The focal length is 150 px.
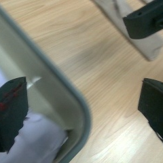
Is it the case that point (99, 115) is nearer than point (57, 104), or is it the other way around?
point (57, 104)

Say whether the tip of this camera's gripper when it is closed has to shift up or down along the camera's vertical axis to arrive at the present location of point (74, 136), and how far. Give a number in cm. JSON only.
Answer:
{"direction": "down", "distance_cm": 4.9}

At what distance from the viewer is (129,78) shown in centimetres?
29.4

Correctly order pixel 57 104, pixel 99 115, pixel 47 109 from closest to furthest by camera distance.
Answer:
pixel 57 104 → pixel 47 109 → pixel 99 115

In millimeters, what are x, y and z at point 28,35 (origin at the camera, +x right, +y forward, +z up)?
(-101, 276, 88)

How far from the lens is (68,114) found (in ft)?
0.604

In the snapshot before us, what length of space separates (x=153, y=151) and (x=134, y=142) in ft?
0.106

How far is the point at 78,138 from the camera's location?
0.461 feet

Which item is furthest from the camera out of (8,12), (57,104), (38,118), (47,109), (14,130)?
(8,12)

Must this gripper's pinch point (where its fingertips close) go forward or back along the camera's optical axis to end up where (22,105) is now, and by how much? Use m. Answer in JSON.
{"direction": "back", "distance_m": 0.029}

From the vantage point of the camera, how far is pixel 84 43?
0.998ft

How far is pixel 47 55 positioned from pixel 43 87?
90 millimetres

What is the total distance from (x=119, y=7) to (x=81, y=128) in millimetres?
342

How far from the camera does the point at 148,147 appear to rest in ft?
0.790

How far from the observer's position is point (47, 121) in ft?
0.530

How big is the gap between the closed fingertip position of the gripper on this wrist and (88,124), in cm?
4.3

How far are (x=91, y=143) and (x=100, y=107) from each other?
6.1 centimetres

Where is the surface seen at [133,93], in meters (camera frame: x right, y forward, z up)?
(0.095, 0.281, -0.022)

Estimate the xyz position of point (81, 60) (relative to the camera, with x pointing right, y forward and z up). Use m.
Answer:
(-0.001, 0.282, 0.039)

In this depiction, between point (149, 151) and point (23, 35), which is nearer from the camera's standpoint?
point (23, 35)

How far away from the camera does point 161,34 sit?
1.257 ft

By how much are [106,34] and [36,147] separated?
27.5 centimetres

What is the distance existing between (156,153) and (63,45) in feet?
0.801

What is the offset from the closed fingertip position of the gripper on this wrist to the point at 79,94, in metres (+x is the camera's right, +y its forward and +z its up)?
(-0.003, 0.038, -0.005)

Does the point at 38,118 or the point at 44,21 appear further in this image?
the point at 44,21

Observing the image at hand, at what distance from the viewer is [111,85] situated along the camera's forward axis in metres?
0.276

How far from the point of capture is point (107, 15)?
1.191ft
